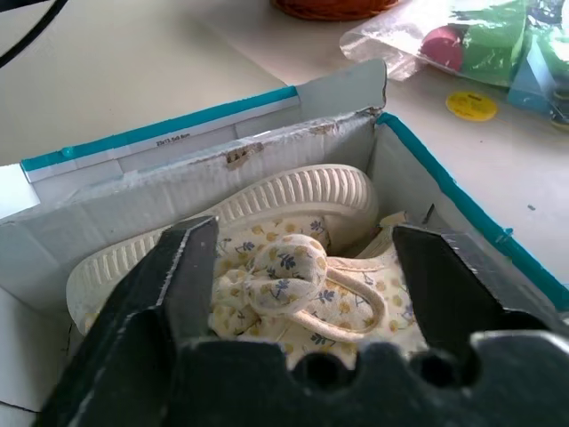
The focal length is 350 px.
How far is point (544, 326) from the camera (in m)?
0.061
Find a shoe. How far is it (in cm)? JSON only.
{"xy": [324, 202], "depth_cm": 17.2}
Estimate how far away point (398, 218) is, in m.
0.188
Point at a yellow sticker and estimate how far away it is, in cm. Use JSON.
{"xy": [475, 107], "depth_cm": 32.0}
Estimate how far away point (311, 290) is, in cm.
13.4
